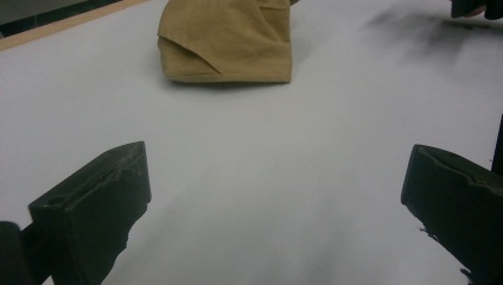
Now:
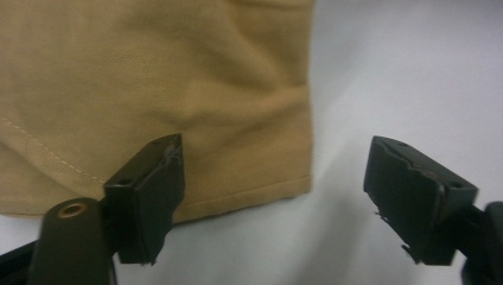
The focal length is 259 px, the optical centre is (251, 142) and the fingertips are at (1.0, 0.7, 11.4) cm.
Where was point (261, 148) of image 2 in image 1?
[273, 60]
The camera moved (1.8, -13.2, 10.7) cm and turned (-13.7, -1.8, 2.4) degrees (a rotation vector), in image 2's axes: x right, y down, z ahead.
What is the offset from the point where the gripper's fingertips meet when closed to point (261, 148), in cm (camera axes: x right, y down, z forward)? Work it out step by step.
Match in image 1: (273, 60)
Lens distortion: small
Without the rotation = (273, 60) rotated by (13.7, 1.8, -2.4) degrees = (279, -17)
Shift in y = -17 − 148 = -165 px
Pixels from centre = -17 − 142 = -159 px
Depth = (focal length × move down − pixels from centre × move ahead) / shift = (259 × (-13.2) − (-159) × 10.7) / (-165) = (-3418.8 − (-1701.3)) / (-165) = -1717.5 / (-165) = 10.4 cm
Right of the camera = (x − centre x) × depth / focal length = (261 − 251) × 10.4 / 259 = 0.4 cm
Down from the camera = (y − centre y) × depth / focal length = (148 − 142) × 10.4 / 259 = 0.2 cm
From the fingertips = (right, down, depth) − fingertips = (0.4, 0.2, 10.4) − (1.0, 0.7, 11.4) = (-0.6, -0.5, -1.0) cm
Would the fingertips close on that exact spot? yes
